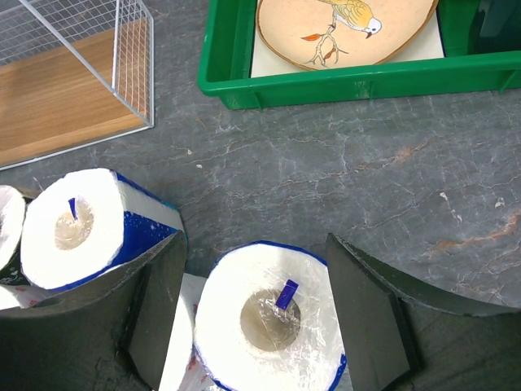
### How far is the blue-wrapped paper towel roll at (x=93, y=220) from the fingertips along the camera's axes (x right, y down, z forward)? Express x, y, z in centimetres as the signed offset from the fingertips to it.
[-13.6, -0.1, 11.3]

